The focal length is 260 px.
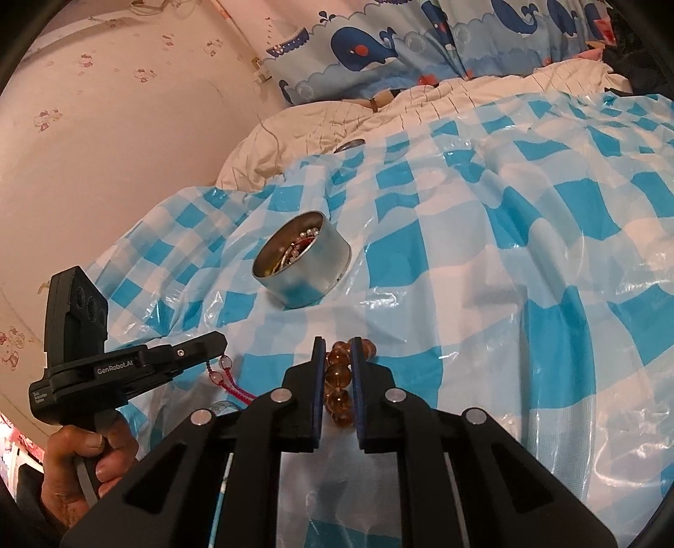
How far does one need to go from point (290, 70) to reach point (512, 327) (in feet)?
3.93

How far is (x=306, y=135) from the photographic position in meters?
0.86

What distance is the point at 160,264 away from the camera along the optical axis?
1.363 ft

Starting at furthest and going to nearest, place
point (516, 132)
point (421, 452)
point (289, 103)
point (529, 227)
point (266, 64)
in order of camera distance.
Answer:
point (289, 103), point (266, 64), point (516, 132), point (529, 227), point (421, 452)

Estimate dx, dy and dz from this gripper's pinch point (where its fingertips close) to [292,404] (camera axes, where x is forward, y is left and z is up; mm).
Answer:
(-56, 15, -1)

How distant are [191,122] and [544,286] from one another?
4.123 feet

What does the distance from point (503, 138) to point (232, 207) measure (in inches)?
22.99

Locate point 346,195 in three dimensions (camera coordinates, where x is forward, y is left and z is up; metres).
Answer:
(0.399, -0.013, 0.140)

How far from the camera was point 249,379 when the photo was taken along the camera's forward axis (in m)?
0.19

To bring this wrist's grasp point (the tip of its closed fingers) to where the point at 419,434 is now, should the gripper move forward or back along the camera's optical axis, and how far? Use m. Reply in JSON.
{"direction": "back", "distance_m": 0.070}

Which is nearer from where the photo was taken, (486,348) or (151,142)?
(486,348)

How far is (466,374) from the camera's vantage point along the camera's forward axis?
11.5 cm

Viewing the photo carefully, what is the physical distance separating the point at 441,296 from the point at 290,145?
887 millimetres

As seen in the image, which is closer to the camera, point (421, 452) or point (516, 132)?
point (421, 452)

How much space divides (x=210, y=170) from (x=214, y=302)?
83.6 cm

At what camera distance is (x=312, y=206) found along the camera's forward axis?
0.38 metres

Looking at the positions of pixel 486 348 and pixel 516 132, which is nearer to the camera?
pixel 486 348

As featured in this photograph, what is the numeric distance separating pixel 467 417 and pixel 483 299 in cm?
9.3

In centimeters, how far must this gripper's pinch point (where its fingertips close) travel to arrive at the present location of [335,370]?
1.2

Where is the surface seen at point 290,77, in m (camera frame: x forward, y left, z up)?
(0.840, 0.207, 0.878)

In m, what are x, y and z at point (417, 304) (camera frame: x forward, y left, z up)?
(0.171, -0.054, -0.015)

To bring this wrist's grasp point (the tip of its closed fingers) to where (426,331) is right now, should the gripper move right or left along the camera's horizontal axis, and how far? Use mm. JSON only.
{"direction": "right", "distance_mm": 55}

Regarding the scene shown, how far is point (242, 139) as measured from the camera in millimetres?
1054

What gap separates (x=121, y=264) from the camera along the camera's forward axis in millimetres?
365

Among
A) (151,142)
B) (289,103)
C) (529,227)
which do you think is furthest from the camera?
(289,103)

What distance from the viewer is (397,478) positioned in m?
0.09

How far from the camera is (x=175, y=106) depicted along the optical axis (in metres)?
0.75
